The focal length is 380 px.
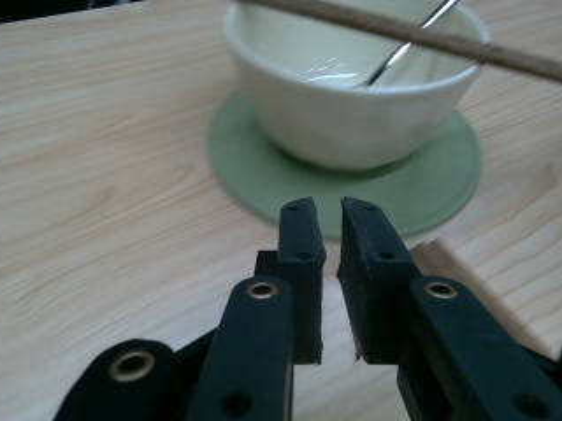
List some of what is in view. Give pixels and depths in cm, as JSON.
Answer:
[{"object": "coaster", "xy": [410, 188], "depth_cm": 20.2}, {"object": "bowl", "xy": [339, 113], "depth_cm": 14.4}]

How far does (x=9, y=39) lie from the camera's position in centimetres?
30.5

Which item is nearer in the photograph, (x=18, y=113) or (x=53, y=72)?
(x=18, y=113)

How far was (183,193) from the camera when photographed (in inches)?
7.87

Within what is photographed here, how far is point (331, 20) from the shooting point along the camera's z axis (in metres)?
0.17

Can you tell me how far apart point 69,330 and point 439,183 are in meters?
0.19

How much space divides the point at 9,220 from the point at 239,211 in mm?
110

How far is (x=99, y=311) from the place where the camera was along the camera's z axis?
15.4cm

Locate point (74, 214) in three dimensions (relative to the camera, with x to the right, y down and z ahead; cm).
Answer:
(-10.1, 0.2, 18.8)

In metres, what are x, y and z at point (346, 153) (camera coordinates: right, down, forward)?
(0.029, -0.025, 0.165)

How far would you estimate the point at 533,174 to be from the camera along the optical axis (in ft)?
0.73

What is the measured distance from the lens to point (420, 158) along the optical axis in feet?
0.72

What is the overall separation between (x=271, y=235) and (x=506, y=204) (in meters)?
0.13

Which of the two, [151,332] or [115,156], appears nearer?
[151,332]

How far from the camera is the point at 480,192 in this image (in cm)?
20.9

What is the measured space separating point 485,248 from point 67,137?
0.786 feet

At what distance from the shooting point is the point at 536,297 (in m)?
0.17

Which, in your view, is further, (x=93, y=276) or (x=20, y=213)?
(x=20, y=213)
